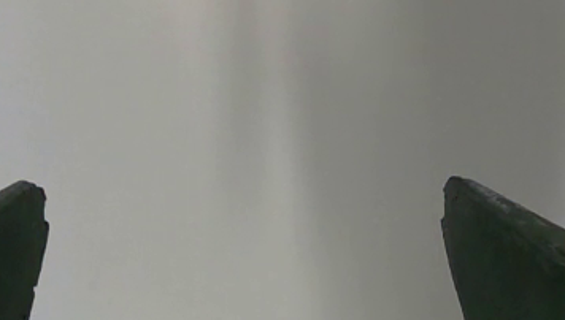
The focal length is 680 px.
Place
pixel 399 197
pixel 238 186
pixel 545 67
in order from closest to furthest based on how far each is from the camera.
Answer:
pixel 545 67, pixel 399 197, pixel 238 186

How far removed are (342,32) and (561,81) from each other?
87mm

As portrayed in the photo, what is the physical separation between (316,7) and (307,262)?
4.40 inches

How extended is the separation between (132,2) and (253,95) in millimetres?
82

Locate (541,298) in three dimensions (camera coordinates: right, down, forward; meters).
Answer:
(0.038, 0.020, 0.104)

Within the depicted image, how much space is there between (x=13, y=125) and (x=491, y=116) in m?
0.26

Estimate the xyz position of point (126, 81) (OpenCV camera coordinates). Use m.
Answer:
(-0.079, -0.040, 0.339)

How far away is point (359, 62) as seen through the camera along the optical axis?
285mm

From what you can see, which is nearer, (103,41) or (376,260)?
(376,260)

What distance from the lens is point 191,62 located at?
32.1 cm

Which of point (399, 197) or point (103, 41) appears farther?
point (103, 41)

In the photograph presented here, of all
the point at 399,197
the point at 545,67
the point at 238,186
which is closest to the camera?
the point at 545,67

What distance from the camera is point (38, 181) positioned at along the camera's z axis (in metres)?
0.38

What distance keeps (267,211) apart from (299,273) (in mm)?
31

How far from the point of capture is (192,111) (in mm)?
324

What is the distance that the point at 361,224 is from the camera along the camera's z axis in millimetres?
293

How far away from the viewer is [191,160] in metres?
0.33

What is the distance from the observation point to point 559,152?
0.839 feet

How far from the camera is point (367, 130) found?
287mm

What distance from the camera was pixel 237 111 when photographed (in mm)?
313

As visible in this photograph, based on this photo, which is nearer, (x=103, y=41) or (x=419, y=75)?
(x=419, y=75)

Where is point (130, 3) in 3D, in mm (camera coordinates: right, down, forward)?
(-76, -78, 332)

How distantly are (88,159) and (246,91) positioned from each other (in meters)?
0.10
